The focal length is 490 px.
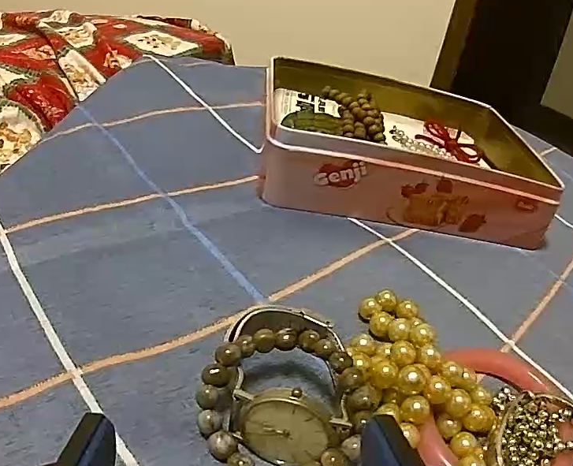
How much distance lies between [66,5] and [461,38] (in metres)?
1.293

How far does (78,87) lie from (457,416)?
374 millimetres

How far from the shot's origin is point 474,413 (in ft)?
0.552

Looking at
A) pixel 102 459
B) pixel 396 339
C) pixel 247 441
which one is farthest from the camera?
pixel 396 339

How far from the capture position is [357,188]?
275mm

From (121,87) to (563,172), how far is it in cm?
41.2

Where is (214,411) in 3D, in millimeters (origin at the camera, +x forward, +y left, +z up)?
(149, 23, -58)

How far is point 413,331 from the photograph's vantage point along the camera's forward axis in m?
0.198

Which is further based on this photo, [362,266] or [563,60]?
[563,60]

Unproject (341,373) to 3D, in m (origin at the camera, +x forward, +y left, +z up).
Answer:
(0.158, -0.019, -0.047)

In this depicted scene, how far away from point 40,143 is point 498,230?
0.297 metres

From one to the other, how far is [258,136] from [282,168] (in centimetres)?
9.0

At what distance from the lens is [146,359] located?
0.168m

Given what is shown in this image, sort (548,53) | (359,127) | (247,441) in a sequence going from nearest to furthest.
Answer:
1. (247,441)
2. (359,127)
3. (548,53)

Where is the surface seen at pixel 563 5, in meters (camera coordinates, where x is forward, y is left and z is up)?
(2.497, -1.792, 1.499)

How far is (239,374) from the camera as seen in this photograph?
0.158m

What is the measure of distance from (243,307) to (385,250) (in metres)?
0.095

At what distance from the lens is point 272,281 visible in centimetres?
22.5

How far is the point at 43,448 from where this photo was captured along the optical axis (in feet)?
0.413

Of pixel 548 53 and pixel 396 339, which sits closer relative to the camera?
pixel 396 339

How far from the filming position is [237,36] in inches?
57.45

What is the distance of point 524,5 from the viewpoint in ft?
8.372
